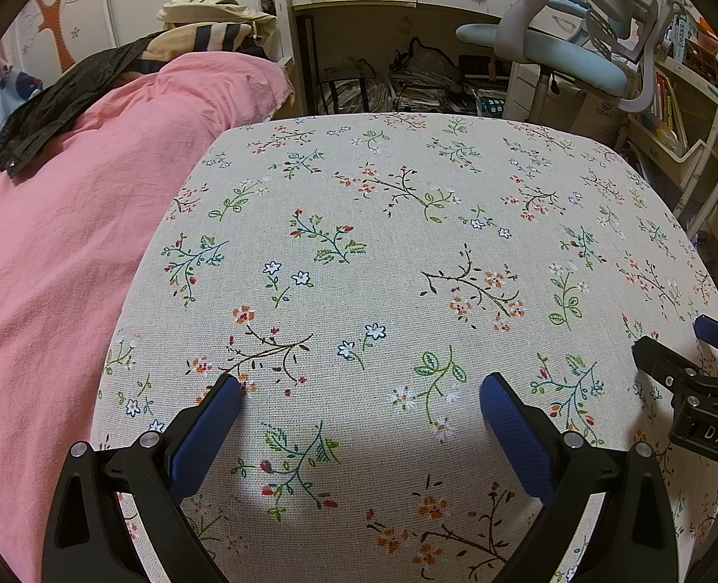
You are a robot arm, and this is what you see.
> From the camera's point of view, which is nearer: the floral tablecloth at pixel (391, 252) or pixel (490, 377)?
Pixel (490, 377)
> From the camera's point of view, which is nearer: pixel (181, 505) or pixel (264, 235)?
Pixel (181, 505)
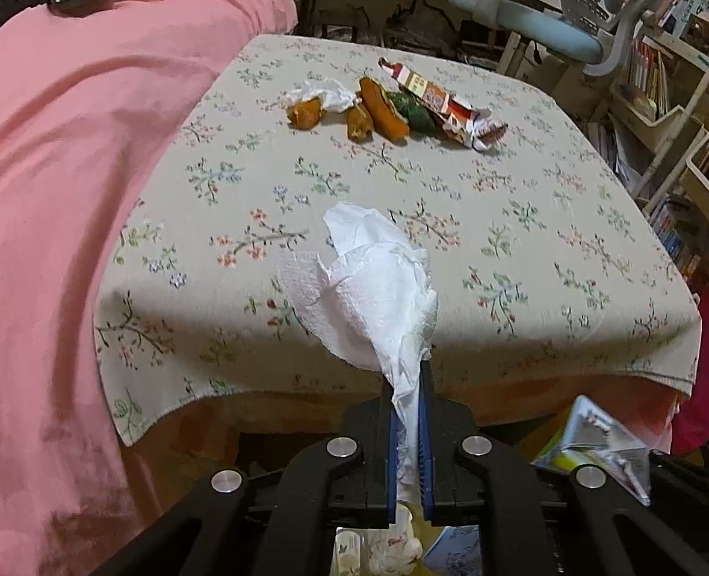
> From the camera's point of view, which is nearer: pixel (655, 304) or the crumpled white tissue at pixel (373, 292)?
The crumpled white tissue at pixel (373, 292)
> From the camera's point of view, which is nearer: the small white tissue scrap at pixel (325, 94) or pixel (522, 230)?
Pixel (522, 230)
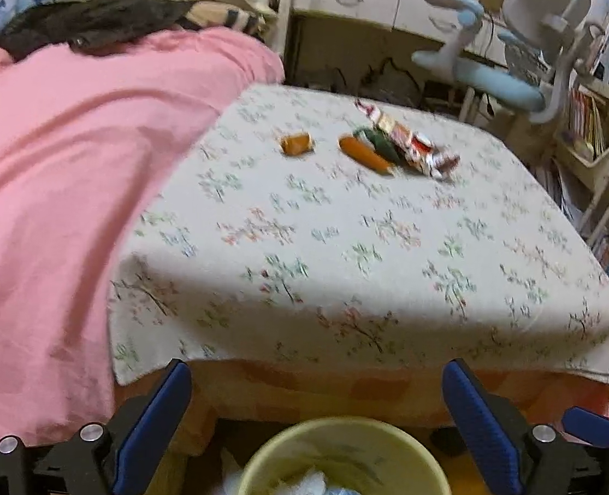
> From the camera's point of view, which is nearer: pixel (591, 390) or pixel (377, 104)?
Pixel (591, 390)
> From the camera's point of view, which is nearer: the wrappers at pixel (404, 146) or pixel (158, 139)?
Pixel (158, 139)
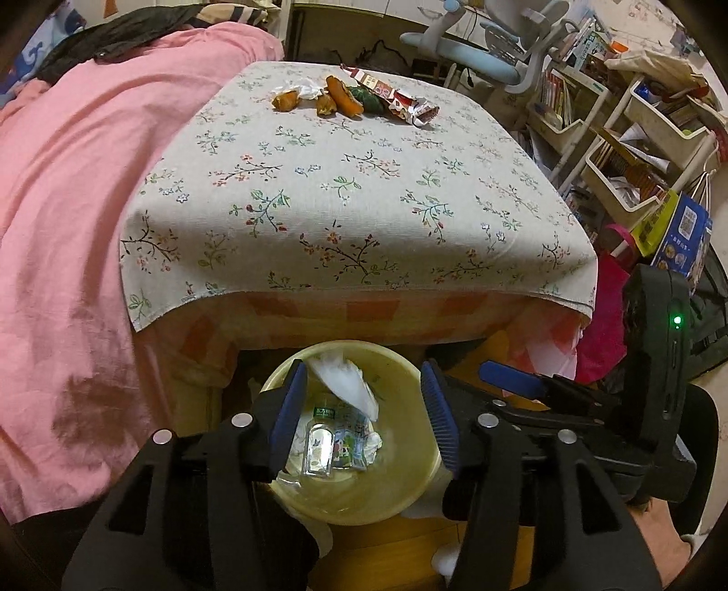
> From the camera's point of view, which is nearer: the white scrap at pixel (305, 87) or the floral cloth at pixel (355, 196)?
The floral cloth
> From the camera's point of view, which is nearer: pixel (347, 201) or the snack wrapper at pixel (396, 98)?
Pixel (347, 201)
